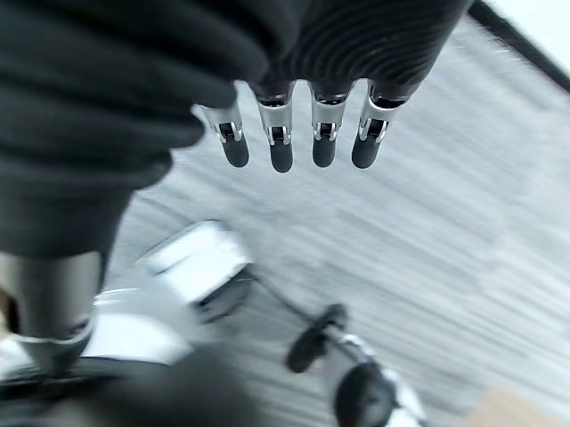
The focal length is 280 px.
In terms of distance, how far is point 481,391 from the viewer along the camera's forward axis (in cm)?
69.2

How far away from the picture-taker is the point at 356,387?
1.223 feet

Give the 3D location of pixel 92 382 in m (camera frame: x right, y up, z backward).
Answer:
(-0.098, -0.086, -0.154)

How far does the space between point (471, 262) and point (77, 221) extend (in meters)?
0.847

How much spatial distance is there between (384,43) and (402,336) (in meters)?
0.734

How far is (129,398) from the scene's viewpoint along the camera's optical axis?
0.152 meters

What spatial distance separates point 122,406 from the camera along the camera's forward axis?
14.8 cm

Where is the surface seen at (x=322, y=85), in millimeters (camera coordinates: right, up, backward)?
(21, 57, -114)

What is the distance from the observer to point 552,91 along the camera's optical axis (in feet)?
2.457

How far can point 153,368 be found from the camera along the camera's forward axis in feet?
0.589

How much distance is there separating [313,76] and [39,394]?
0.189 m

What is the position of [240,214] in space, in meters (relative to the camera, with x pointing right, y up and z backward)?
(-0.066, 0.026, -0.611)

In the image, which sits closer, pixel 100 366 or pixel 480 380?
pixel 100 366

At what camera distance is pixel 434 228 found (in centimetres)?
68.5

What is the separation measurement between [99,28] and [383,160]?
27.62 inches

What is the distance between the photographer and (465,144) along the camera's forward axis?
0.701 meters

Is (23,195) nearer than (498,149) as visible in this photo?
Yes

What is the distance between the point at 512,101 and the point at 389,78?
916 millimetres

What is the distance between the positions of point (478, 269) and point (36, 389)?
0.858 m

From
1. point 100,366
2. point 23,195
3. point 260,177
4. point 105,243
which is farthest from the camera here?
point 260,177

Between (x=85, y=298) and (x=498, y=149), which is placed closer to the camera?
(x=85, y=298)

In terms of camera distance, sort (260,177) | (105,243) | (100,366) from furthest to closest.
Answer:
1. (260,177)
2. (100,366)
3. (105,243)

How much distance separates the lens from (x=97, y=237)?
0.069 metres
